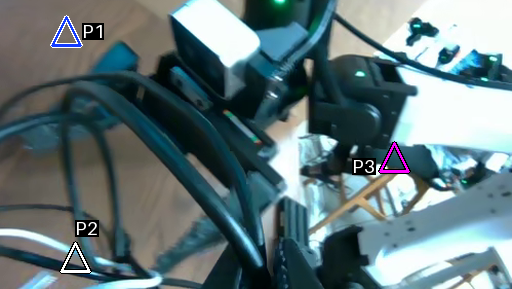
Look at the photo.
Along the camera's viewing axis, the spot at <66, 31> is 57.7 centimetres out.
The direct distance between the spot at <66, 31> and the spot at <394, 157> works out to 155.8 centimetres.
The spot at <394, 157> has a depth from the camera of 170.5 centimetres.
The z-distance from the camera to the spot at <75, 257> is 36.8 centimetres.
